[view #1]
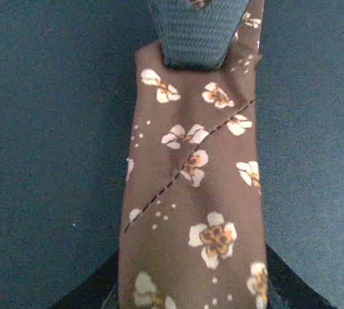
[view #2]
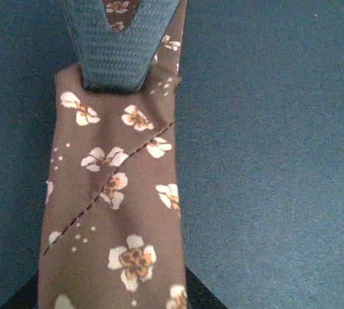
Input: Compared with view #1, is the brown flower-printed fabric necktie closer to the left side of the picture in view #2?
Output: yes
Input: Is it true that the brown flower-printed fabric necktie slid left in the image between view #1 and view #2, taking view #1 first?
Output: yes
